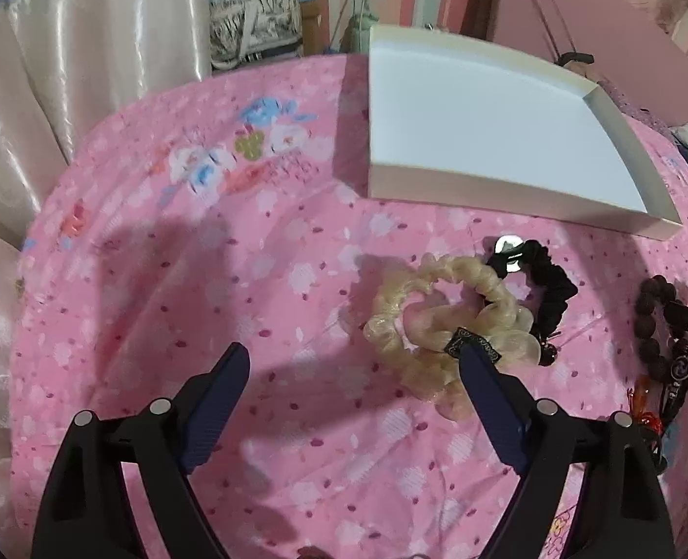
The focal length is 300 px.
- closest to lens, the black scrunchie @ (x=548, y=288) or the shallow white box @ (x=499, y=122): the black scrunchie
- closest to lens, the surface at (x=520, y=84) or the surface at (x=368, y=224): the surface at (x=368, y=224)
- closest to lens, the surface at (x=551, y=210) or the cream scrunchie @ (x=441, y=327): the cream scrunchie @ (x=441, y=327)
